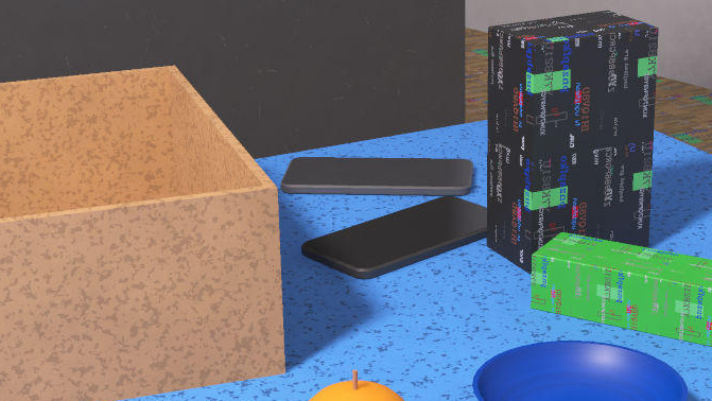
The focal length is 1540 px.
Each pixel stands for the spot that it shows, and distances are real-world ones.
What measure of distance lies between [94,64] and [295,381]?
67.3 centimetres

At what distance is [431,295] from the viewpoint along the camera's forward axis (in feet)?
3.419

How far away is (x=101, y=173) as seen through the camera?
1166 millimetres

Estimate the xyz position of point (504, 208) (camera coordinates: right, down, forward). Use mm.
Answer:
(105, 6, 1089)

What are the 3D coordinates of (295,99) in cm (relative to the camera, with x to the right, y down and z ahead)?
(-6.4, -10.7, 162.1)

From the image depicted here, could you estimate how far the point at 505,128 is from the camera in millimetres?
1068

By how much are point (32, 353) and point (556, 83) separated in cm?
39.2

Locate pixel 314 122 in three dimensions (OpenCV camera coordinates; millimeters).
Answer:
(-44, -83, 1639)

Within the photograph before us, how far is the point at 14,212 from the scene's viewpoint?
115.5 cm

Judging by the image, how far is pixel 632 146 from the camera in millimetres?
1075

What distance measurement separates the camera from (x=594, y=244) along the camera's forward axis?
1.017 metres

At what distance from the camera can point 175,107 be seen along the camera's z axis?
1.145 m

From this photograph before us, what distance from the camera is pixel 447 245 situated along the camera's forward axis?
111.2cm

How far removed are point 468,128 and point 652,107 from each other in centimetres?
34.2

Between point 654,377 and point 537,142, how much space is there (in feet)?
0.711

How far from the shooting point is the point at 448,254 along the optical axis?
1.112m

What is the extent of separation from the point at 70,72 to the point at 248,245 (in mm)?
658

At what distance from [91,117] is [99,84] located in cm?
2.6
